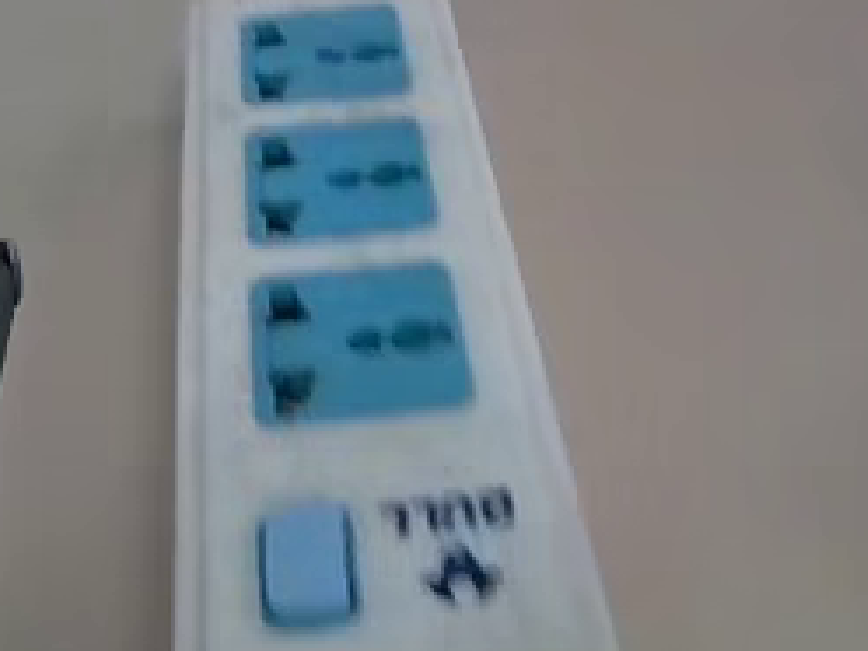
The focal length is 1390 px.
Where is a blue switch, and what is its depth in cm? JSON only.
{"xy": [306, 544], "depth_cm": 18.7}
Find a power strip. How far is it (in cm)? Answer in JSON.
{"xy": [390, 596], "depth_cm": 18.1}
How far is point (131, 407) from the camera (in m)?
0.252
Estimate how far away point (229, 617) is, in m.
0.181
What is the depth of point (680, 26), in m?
0.344
